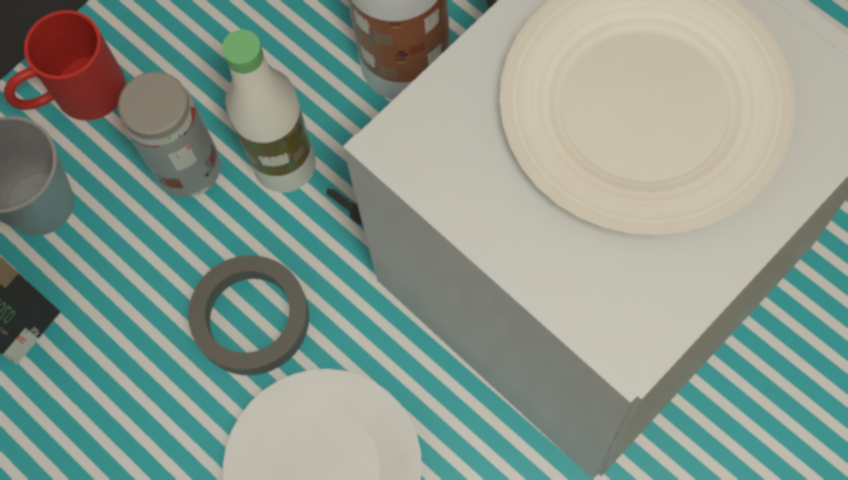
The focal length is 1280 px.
Camera distance of the mug at (65, 55)?
49.0 inches
Guess how far the key at (346, 205) is from the lens.
47.2 inches
Depth reading at the bottle at (266, 116)?
42.0 inches
